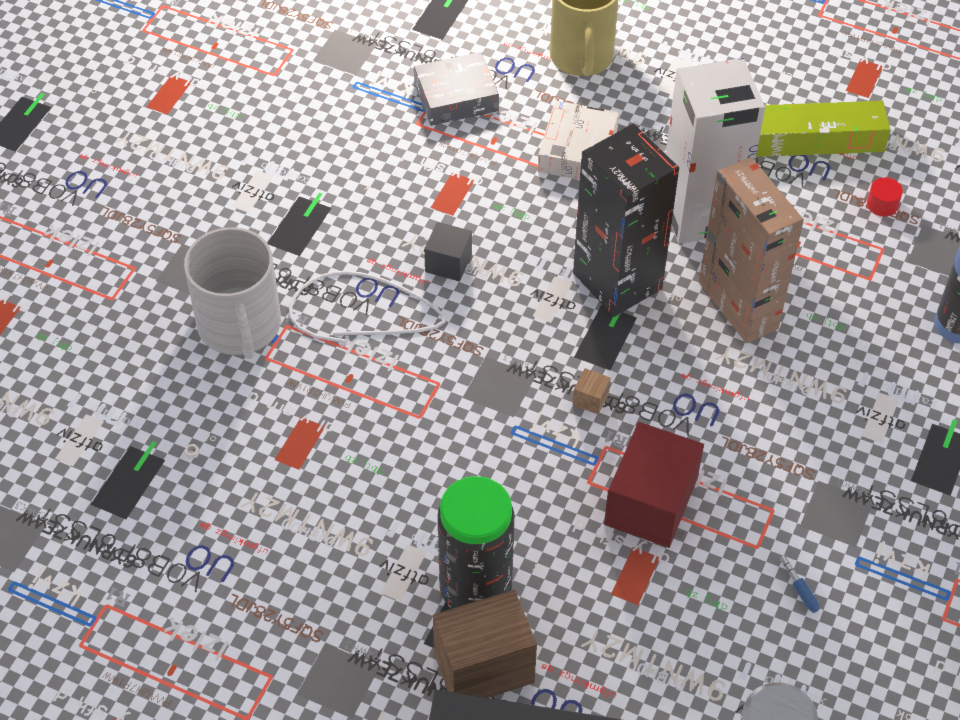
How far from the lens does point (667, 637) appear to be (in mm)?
1704

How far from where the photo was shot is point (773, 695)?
1285 millimetres

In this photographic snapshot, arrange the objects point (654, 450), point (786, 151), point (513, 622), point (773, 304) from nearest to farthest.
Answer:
1. point (513, 622)
2. point (654, 450)
3. point (773, 304)
4. point (786, 151)

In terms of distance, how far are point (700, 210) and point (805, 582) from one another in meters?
0.436

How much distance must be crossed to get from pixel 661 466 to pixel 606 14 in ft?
1.938

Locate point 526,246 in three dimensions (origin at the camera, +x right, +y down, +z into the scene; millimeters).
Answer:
(51, -124, 1978)

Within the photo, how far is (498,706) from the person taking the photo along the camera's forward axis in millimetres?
1560

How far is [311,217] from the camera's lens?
6.565 ft

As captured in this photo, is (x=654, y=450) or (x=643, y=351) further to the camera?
(x=643, y=351)

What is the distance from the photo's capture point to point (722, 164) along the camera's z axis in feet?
6.188

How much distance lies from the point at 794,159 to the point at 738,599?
0.571m

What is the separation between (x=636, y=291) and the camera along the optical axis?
75.26 inches

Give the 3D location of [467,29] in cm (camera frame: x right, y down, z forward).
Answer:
(-1.5, -39.6, 217.2)

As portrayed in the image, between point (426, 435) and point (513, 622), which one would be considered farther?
point (426, 435)

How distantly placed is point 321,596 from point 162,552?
0.536ft

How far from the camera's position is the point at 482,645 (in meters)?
1.611

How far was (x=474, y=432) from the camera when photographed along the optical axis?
183.7 cm

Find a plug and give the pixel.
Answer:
[801,587]
